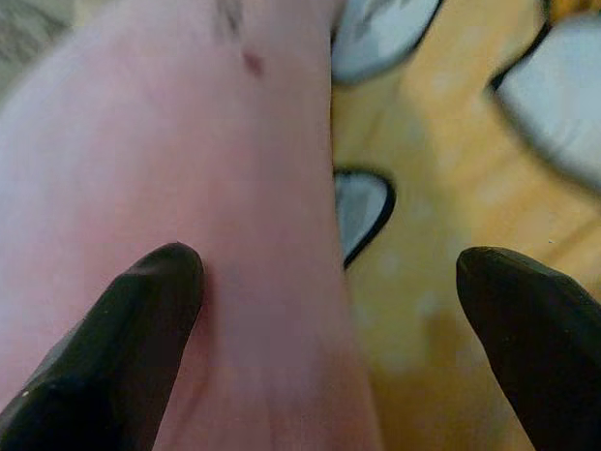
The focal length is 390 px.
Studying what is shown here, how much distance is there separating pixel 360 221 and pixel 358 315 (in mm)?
43

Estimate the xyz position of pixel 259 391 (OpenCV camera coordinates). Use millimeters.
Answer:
(-10, 42, 99)

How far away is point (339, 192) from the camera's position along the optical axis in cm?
19.2

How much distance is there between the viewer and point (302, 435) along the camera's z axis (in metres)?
0.099

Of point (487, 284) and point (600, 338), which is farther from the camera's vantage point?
point (487, 284)

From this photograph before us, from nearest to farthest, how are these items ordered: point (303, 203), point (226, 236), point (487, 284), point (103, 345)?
point (103, 345)
point (487, 284)
point (226, 236)
point (303, 203)

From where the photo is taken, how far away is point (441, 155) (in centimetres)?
16.4

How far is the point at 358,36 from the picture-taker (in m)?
0.229

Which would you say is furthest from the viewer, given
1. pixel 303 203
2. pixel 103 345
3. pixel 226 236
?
pixel 303 203

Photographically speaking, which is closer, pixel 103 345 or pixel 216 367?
pixel 103 345

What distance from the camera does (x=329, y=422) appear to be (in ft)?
0.342

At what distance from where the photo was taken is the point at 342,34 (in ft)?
0.793

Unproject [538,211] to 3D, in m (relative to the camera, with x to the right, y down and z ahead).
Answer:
(0.081, -0.005, 0.133)

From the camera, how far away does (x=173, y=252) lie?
94mm

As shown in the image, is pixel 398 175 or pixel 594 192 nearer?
pixel 594 192

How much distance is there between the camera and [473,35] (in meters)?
0.175

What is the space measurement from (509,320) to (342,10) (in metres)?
0.236

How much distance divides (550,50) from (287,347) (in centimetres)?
14.2

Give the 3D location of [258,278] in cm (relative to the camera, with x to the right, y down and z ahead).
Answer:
(-1.2, 1.5, 11.5)

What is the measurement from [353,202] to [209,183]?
2.99 inches

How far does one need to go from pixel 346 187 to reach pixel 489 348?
0.366ft

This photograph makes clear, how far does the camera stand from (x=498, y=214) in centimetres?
14.2

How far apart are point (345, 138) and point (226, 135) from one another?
80mm
